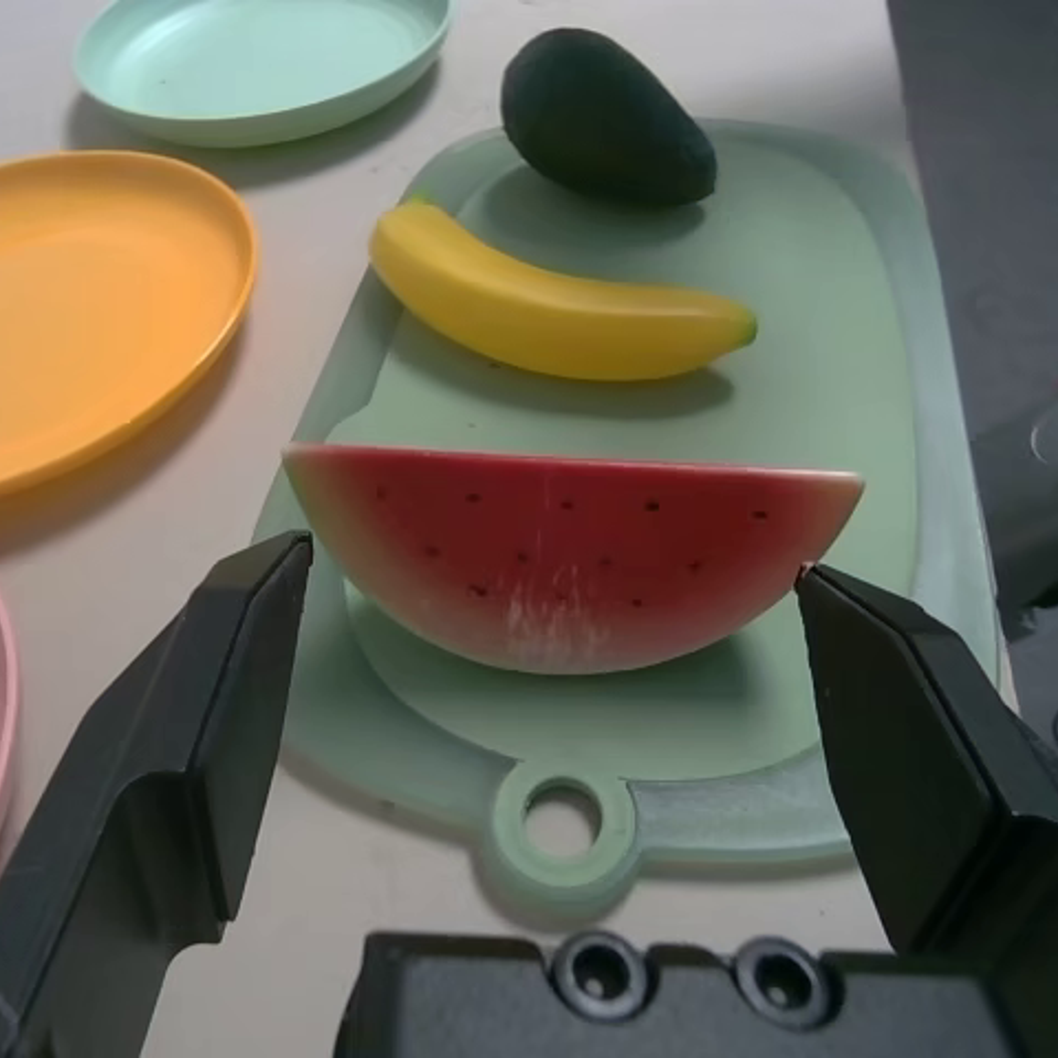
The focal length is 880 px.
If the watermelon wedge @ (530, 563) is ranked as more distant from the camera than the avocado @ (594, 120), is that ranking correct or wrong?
wrong
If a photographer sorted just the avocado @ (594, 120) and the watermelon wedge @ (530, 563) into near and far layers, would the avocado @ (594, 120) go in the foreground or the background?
the background
